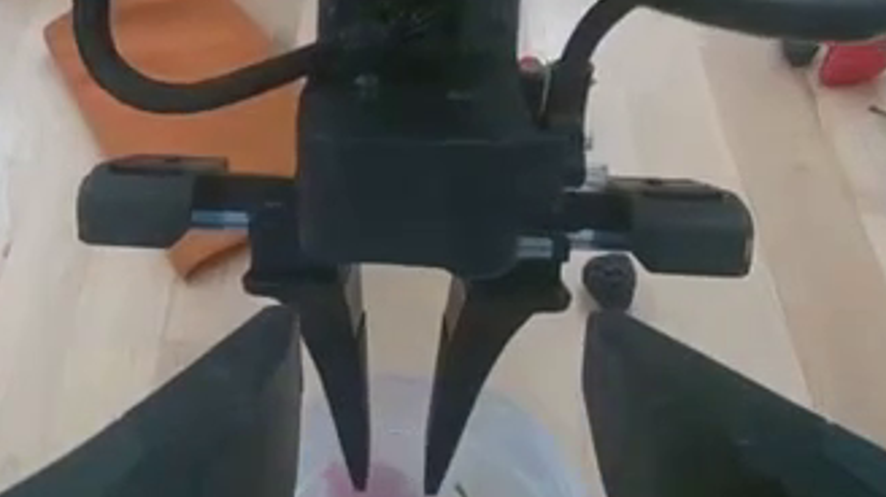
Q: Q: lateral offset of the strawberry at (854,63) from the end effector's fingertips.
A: 24.8 centimeters right.
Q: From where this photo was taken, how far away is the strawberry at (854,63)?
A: 45.8 centimeters.
